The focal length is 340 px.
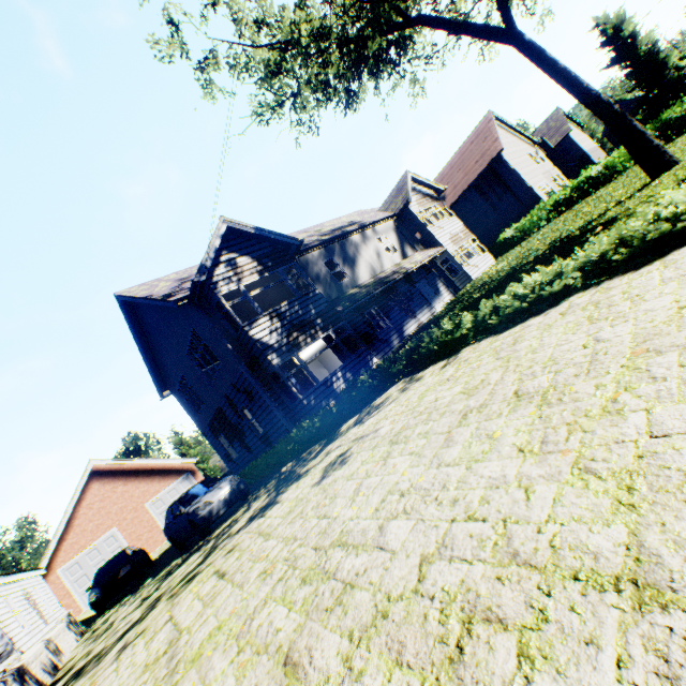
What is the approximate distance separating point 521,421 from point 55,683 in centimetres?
1092

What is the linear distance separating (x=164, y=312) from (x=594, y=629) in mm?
17236

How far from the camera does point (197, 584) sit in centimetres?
563

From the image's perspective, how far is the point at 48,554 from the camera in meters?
21.1

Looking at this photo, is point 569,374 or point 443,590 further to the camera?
point 569,374

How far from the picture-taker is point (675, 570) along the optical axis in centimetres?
159

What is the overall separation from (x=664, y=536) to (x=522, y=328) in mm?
5325

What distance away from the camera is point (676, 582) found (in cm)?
155

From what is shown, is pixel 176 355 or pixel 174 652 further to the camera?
pixel 176 355

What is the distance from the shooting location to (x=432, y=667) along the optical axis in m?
1.92

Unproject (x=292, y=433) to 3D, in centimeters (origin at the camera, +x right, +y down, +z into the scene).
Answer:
(-184, 327, 1238)

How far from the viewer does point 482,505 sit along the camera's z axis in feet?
9.34

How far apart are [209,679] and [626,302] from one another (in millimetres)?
6333

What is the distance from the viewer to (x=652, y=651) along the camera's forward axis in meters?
1.40

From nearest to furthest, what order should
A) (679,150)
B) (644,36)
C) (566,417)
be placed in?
(566,417) → (679,150) → (644,36)

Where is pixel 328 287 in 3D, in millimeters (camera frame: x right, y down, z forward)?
(-734, -2799, 17391)

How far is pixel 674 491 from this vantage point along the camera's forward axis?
1919 mm

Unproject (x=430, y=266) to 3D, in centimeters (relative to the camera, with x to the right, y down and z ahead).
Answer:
(571, -501, 2242)

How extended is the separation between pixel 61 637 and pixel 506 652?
47.8 feet

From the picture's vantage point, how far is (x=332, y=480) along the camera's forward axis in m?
5.88

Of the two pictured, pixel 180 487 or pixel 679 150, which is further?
pixel 180 487

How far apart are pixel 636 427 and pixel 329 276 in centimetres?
1610

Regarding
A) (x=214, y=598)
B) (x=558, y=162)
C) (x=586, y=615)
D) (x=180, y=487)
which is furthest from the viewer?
(x=558, y=162)
